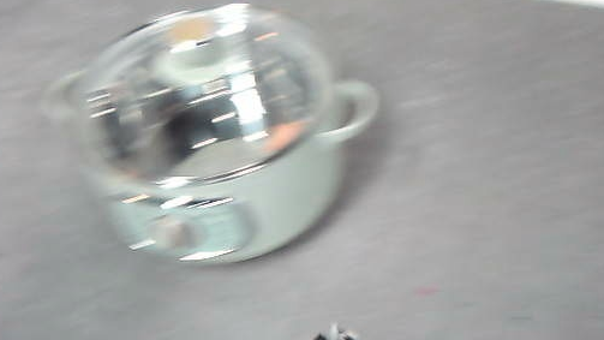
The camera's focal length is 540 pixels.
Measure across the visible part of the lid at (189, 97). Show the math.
True span: about 23.3 cm
Edge pixels: (79, 114), (330, 76)
Apparent span = sqrt((330 - 79)^2 + (114 - 76)^2) = 254 px
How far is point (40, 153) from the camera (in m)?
0.645
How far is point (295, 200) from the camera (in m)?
0.497
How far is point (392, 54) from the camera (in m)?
0.727
